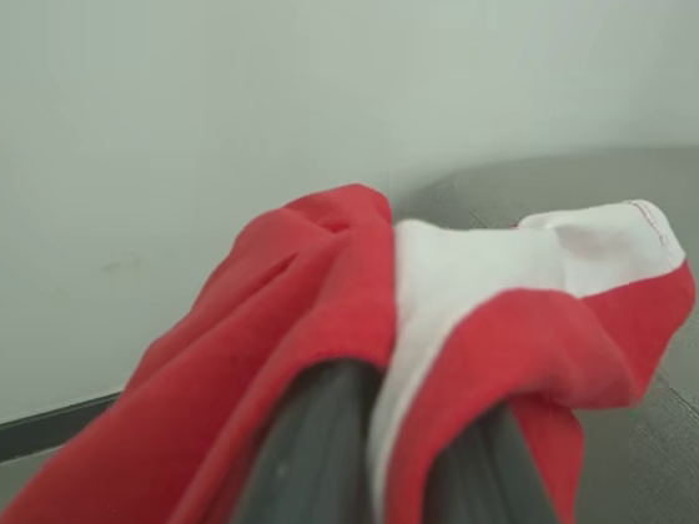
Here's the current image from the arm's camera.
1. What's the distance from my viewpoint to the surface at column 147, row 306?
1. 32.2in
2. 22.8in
2
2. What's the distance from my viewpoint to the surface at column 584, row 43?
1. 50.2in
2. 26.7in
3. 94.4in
2
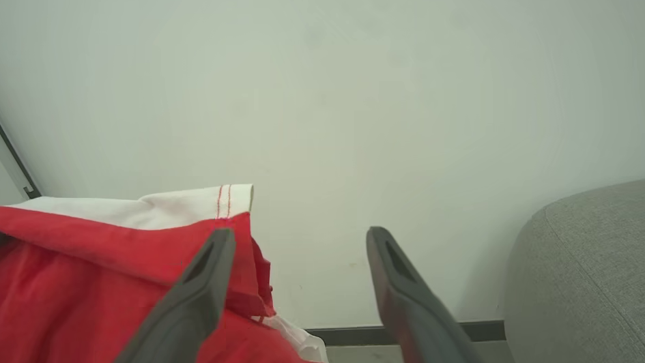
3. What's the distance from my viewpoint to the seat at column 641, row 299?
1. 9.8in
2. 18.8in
1
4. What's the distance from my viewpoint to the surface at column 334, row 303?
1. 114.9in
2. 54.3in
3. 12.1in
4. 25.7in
4
